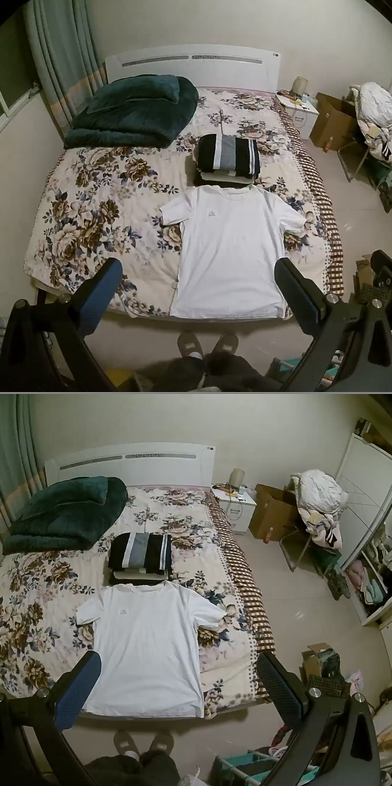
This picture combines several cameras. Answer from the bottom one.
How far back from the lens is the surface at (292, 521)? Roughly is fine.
191 cm from the camera.
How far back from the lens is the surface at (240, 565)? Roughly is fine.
107 cm from the camera.
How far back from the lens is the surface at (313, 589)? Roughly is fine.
185 cm from the camera.
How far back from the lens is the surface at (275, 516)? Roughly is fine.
186 cm from the camera.
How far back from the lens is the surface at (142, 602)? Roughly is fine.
82 cm from the camera.
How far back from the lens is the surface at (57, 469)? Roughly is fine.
123 cm from the camera.
